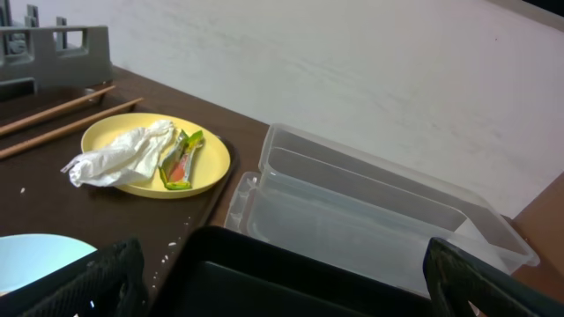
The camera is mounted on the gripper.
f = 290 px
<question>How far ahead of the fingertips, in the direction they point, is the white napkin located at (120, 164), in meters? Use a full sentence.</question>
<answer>The forward distance from the fingertips along the gripper's axis to the white napkin located at (120, 164) is 0.219m.</answer>
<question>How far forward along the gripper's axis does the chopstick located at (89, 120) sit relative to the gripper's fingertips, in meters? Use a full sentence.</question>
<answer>The along-axis distance from the fingertips to the chopstick located at (89, 120) works out to 0.308m.</answer>
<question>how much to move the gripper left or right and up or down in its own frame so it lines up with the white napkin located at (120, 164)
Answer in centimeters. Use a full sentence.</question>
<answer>To line the gripper up with the white napkin located at (120, 164) in its own frame, it should move 18.3cm to the left and 7.1cm down.</answer>
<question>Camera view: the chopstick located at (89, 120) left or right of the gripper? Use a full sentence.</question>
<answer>In the photo, the chopstick located at (89, 120) is found to the left of the gripper.</answer>
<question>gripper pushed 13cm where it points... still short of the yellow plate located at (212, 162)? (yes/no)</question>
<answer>Yes.</answer>
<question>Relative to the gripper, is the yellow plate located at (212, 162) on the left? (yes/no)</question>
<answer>Yes.</answer>
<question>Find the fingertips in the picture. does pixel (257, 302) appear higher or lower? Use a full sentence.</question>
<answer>In the picture, pixel (257, 302) appears lower than the fingertips.</answer>
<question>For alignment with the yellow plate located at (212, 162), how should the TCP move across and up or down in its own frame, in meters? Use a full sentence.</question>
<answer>The in-plane displacement from the gripper axis to the yellow plate located at (212, 162) amounts to 0.098m to the left and 0.107m down.</answer>
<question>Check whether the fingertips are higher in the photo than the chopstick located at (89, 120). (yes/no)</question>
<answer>No.</answer>
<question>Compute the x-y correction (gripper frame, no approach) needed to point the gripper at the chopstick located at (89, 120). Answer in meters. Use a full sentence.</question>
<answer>To center the chopstick located at (89, 120) on the tool axis, the gripper moves 0.267m to the left and 0.046m down.</answer>
